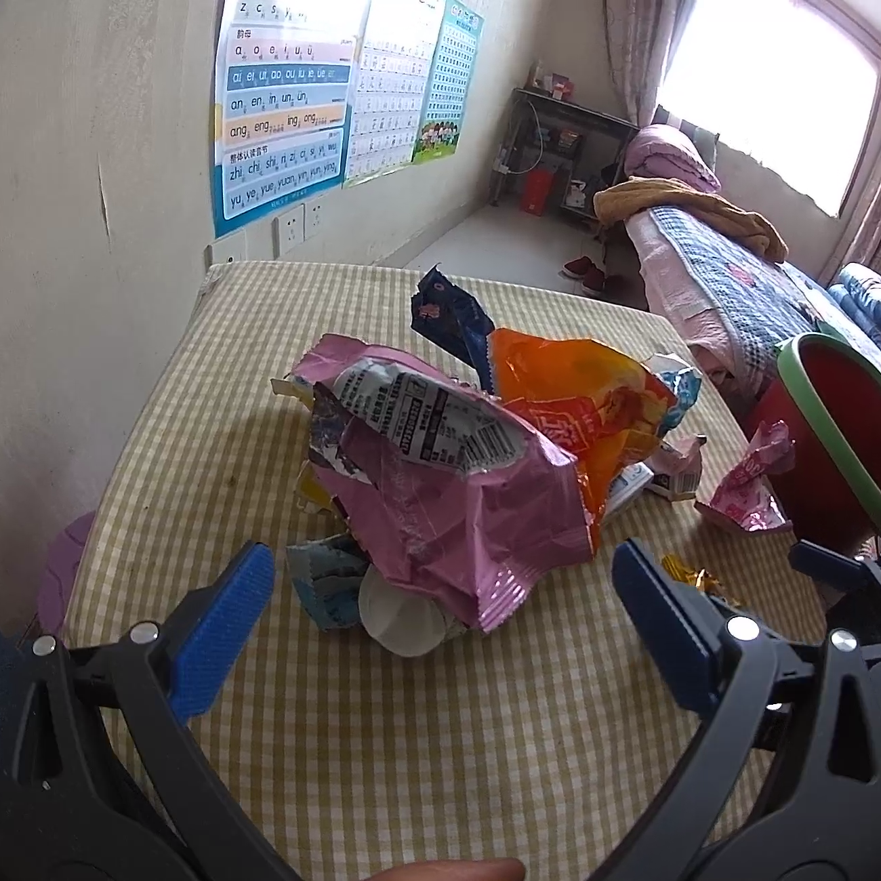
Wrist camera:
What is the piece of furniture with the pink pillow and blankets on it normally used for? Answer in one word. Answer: Sleeping
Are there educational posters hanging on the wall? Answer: Yes, there are posters with letters and syllables on the wall.
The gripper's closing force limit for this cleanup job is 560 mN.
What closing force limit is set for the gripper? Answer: The closing force limit is set to 560 mN.
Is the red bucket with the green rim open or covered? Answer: The red bucket is open at the top.
Find the distance between the round white plastic lid at pixel (x=397, y=621) and the camera. Give it in inches. Digits only. Answer: 5.8
Can you estimate how wide the big crinkly pink bag at pixel (x=448, y=502) actually is in inches? Digits only. Answer: 2.9
